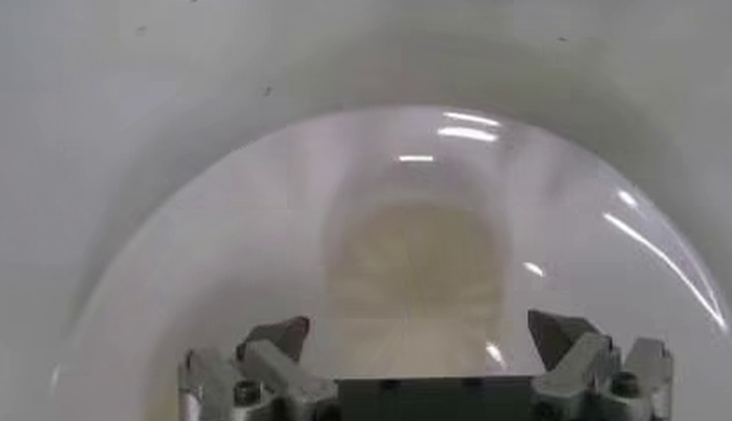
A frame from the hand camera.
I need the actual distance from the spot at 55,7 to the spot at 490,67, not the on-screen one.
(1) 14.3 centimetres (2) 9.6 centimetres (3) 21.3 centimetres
3
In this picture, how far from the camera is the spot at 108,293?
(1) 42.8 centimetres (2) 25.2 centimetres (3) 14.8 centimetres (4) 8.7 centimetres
2
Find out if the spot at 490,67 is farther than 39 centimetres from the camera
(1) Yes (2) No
2
